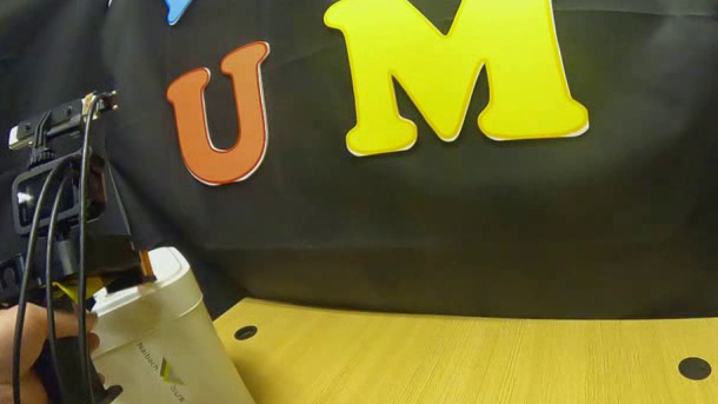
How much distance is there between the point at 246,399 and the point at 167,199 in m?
0.60

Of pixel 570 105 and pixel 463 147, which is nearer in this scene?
pixel 570 105

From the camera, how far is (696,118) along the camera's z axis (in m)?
0.35

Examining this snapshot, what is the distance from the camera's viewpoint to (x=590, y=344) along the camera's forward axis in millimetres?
490

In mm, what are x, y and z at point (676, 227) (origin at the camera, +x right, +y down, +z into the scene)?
(466, 21, 414)

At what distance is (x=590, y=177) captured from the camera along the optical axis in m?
0.46

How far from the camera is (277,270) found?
0.79 metres

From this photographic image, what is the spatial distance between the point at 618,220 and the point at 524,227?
0.486 feet

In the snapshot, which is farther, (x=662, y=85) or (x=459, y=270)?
(x=459, y=270)

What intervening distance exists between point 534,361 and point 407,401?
21.5 centimetres

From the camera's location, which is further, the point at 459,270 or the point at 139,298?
the point at 459,270

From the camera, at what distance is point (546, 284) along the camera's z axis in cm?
55.5

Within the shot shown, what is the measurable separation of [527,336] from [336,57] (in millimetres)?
623

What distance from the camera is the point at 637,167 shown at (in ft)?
1.37

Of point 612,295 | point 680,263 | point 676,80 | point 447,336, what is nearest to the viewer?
point 676,80

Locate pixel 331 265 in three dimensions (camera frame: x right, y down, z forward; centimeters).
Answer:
(-5.5, 13.8, 72.1)

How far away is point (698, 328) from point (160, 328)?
84.2 cm

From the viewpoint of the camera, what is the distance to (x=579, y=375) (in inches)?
16.88

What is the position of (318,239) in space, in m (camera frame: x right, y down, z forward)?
(-0.077, 0.078, 0.704)

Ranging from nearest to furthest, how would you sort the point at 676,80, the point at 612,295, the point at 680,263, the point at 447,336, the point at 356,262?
the point at 676,80 → the point at 680,263 → the point at 612,295 → the point at 447,336 → the point at 356,262

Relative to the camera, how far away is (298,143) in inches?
25.71

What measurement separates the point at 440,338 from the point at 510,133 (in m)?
0.41

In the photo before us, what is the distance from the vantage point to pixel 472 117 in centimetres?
50.8
